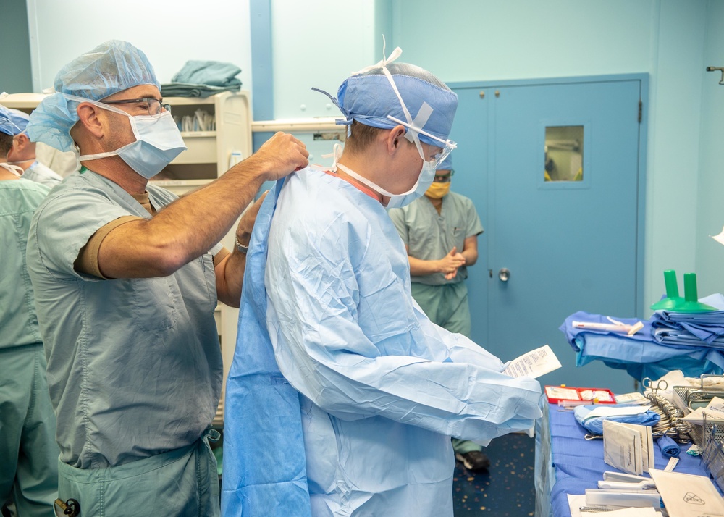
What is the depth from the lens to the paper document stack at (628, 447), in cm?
157.9
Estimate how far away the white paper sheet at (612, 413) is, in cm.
185.8
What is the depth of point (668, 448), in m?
1.66
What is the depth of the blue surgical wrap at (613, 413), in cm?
180.2
